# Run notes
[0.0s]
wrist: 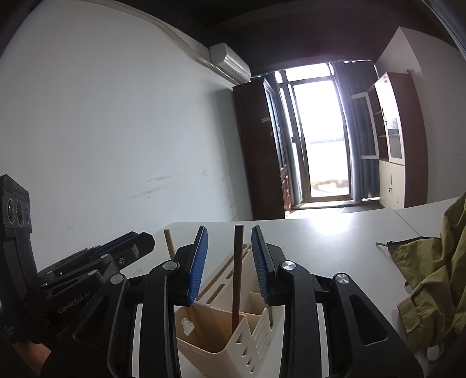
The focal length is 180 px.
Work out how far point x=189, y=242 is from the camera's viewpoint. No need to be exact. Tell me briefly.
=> About 73 cm from the camera.
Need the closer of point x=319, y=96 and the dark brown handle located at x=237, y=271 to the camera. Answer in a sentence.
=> It looks like the dark brown handle located at x=237, y=271 is nearer.
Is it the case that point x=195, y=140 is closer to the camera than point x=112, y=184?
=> no
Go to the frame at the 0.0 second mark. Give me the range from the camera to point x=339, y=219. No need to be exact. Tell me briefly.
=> 64 cm from the camera.
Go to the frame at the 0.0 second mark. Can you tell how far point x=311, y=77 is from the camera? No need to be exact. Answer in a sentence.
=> That's 251 cm.
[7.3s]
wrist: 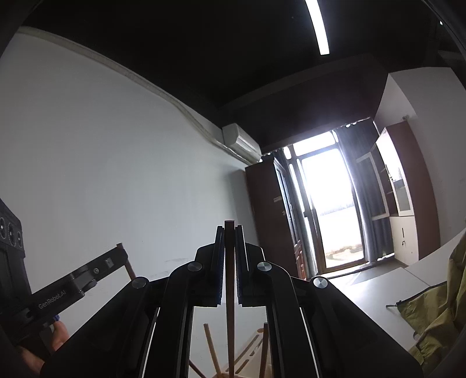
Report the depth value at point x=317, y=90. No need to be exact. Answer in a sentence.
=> It's about 221 cm away.
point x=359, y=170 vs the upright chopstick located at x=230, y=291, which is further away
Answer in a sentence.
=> Point x=359, y=170 is more distant.
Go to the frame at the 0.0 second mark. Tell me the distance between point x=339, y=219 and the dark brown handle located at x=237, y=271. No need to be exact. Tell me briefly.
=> 66 cm
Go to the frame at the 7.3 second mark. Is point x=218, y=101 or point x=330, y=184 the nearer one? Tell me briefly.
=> Closer: point x=218, y=101
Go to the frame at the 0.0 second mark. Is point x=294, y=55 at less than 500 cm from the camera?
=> yes
